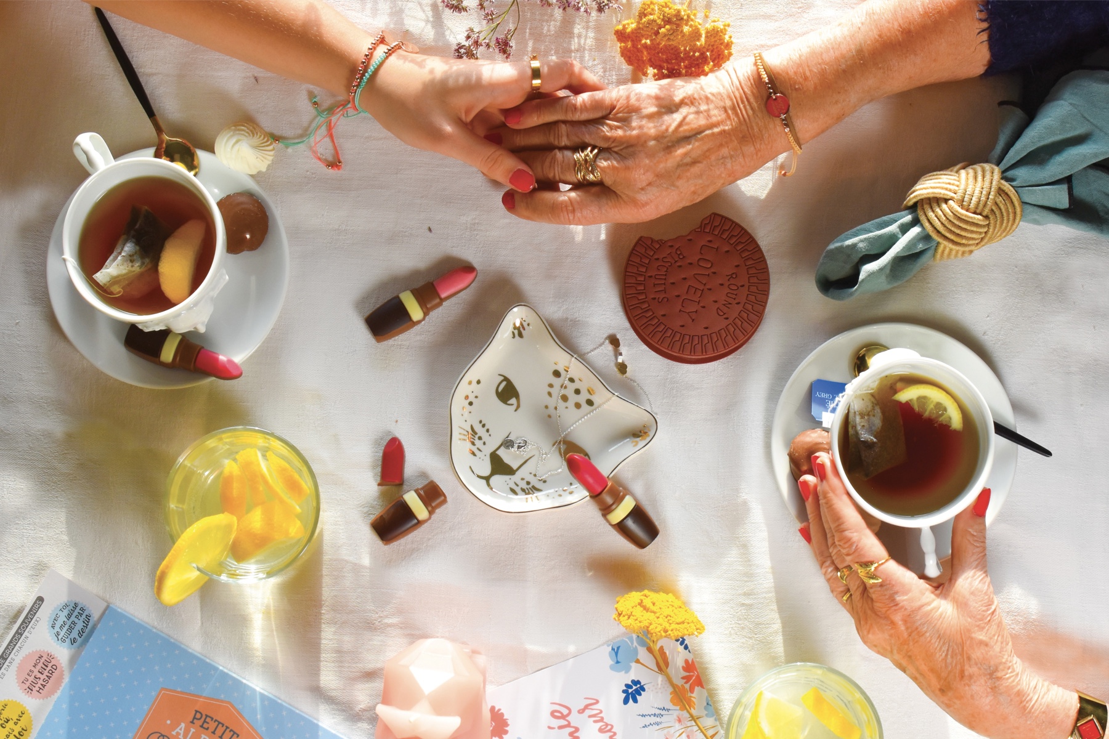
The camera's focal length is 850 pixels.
Give an estimate of the overall length of the gold teaspoon at (164, 141). 11.5 cm
Give an estimate of the overall length of the white teacup with tea at (913, 442). 13.1 cm
Any idea how wide the white teacup at (971, 407) is? 8.9 cm
the teacup saucer at (841, 372), width 14.7 cm
How much jaw opening does the cat-shaped ceramic dish require? 11.4 cm
I need the width of the white teacup with tea at (913, 442). 9.3 cm
Checking: how far is the cat-shaped ceramic dish from my camera right now? 53.6 cm
